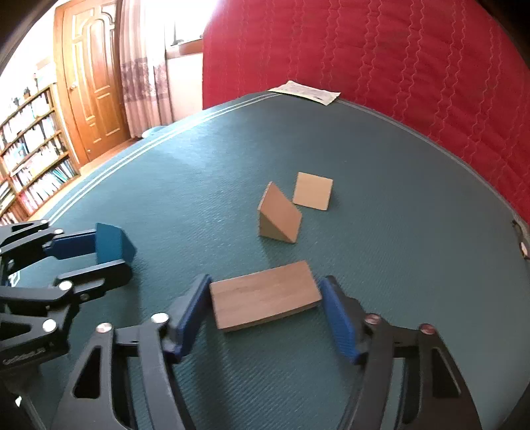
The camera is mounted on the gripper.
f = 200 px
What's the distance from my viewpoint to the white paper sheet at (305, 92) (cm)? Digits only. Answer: 39.0
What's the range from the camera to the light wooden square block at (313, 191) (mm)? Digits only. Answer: 165
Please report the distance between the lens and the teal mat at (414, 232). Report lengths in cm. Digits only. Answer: 15.4
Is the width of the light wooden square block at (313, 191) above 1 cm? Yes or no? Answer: yes
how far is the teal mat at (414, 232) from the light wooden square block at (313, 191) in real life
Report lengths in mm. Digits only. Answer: 106
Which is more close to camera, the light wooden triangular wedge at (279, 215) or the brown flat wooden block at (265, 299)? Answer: brown flat wooden block
